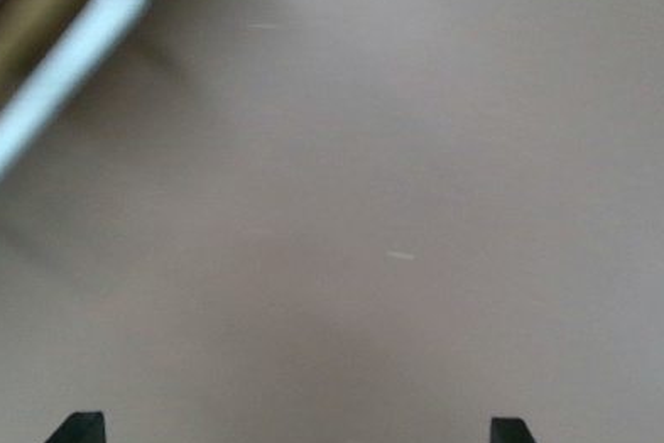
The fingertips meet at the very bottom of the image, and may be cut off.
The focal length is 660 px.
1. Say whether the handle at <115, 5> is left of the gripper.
Yep.
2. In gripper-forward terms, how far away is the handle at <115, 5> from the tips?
Approx. 17.1 cm.
